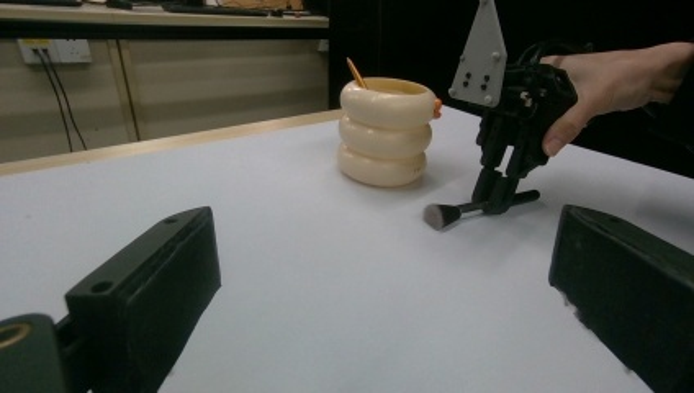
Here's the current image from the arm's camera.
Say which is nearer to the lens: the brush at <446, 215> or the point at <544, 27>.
brush at <446, 215>

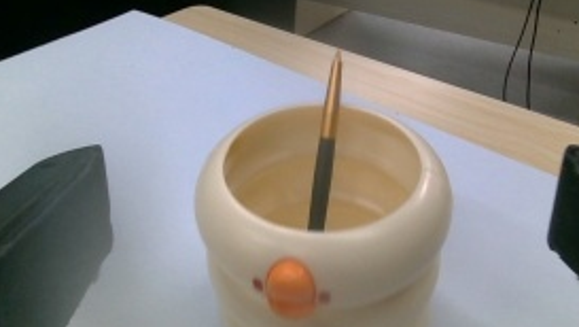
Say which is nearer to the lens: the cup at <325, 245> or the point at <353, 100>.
cup at <325, 245>

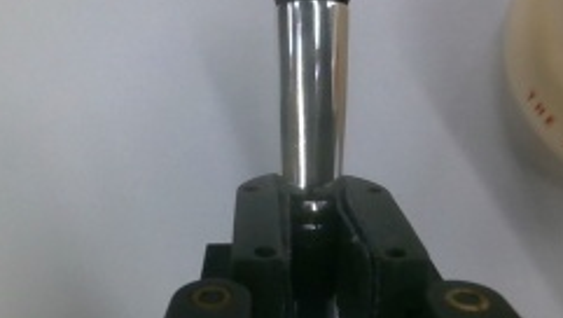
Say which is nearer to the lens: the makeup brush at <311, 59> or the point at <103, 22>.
makeup brush at <311, 59>

